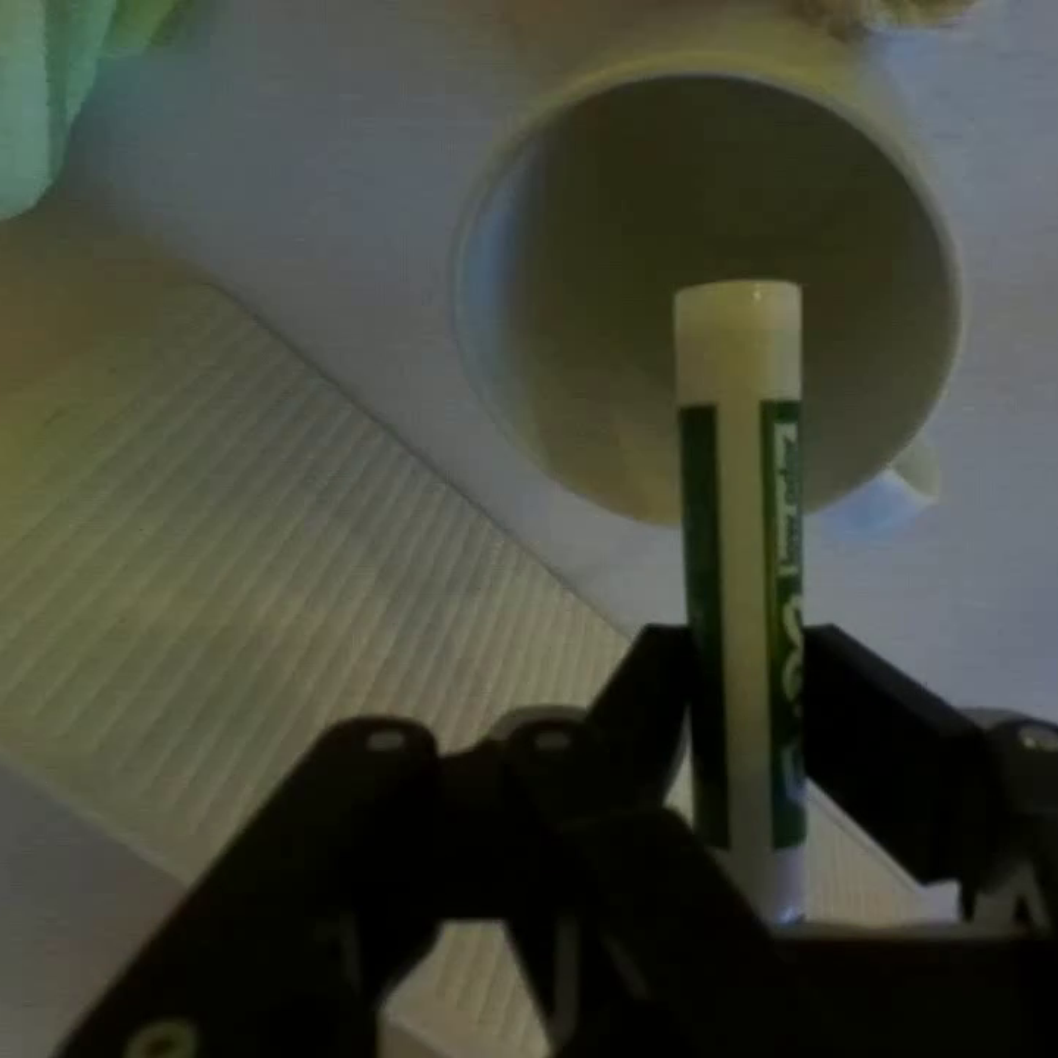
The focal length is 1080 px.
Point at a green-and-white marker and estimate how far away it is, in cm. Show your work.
Pixel: (738, 318)
Edges: (687, 601), (799, 600)
Apparent span = sqrt((799 - 687)**2 + (601 - 600)**2) = 112 px
Actual span ~ 1.5 cm
Depth = focal length * actual span / apparent span = 1080 * 1.5 / 112 = 14.5 cm
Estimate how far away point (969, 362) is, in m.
0.276
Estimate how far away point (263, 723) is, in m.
0.216
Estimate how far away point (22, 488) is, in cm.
22.1
